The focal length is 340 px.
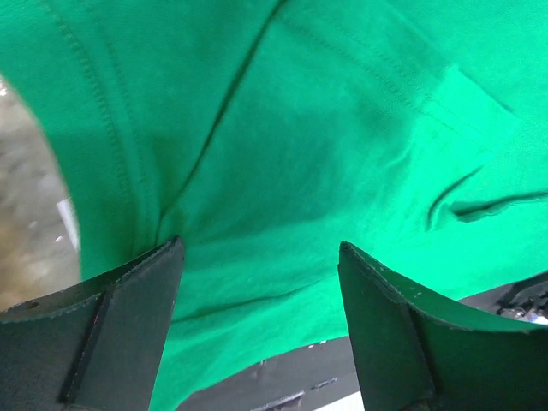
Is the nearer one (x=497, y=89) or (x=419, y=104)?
(x=419, y=104)

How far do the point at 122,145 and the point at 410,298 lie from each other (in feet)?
0.340

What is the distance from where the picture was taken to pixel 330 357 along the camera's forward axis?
283 millimetres

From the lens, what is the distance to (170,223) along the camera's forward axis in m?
0.141

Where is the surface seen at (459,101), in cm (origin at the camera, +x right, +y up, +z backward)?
(9.2, 5.3, -16.5)

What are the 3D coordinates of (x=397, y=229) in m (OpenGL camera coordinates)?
(0.076, -0.013, -0.203)

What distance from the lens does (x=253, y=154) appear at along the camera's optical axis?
0.458 ft

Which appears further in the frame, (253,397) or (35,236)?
(253,397)

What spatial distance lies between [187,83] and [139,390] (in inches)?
3.97

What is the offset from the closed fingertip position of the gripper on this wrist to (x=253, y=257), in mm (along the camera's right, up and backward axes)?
(-4, -7, -17)

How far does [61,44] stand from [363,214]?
0.150 m

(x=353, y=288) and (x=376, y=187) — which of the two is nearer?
(x=353, y=288)

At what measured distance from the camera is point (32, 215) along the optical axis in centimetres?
12.0

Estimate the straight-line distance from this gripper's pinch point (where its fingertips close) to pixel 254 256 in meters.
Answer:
0.018

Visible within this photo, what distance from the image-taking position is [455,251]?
0.257m

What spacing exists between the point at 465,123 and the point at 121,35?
16.6 cm

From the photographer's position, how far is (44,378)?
0.063 m

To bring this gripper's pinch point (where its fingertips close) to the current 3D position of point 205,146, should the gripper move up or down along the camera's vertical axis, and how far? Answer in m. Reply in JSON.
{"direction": "up", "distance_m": 0.041}

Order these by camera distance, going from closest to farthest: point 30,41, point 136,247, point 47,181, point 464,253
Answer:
point 30,41 < point 47,181 < point 136,247 < point 464,253

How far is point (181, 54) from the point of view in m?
0.107

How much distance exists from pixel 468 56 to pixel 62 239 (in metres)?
0.193

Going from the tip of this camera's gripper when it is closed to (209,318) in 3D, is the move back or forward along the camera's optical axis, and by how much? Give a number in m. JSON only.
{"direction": "forward", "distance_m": 0.029}

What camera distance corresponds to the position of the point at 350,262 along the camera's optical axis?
12.8 cm

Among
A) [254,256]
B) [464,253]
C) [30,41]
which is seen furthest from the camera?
[464,253]

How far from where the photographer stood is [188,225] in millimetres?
145

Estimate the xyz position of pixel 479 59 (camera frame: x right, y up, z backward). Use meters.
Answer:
(0.098, 0.070, -0.157)

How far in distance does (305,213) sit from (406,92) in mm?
72
